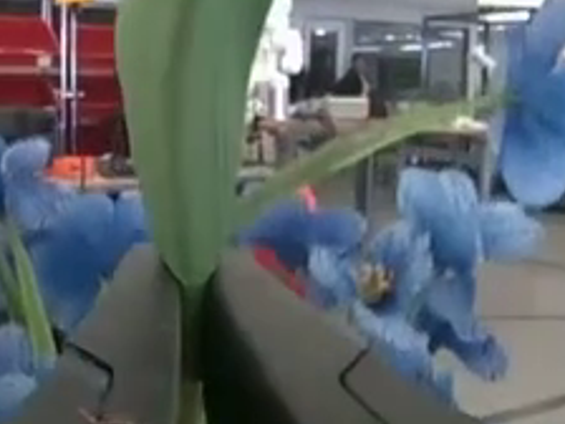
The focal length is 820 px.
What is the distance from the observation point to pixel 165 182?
3.67 inches

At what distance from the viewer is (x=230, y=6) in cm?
9.0

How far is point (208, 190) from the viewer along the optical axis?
94 mm

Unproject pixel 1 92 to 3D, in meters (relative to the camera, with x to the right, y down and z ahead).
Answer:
(-1.480, -0.630, 4.095)

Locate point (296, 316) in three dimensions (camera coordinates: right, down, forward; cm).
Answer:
(0.1, 1.1, 8.8)

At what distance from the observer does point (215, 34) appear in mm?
90

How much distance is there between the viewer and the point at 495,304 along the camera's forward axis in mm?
4420

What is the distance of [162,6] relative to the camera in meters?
0.09

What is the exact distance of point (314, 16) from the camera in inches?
183.95

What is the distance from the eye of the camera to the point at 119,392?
0.220 feet

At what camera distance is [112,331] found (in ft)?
0.26
